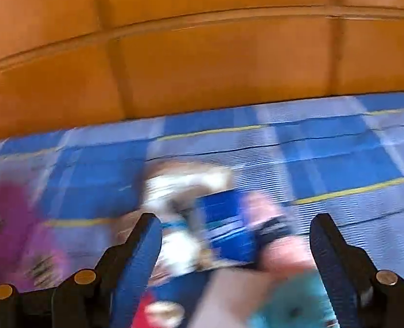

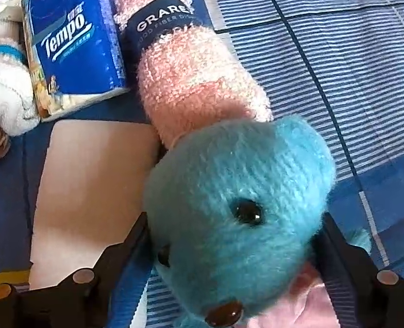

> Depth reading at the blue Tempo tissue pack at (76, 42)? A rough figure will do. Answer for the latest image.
around 12 centimeters
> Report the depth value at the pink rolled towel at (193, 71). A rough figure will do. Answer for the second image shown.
around 12 centimeters
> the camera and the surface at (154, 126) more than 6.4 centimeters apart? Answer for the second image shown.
yep
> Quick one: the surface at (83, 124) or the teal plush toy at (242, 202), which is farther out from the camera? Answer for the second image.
the surface at (83, 124)
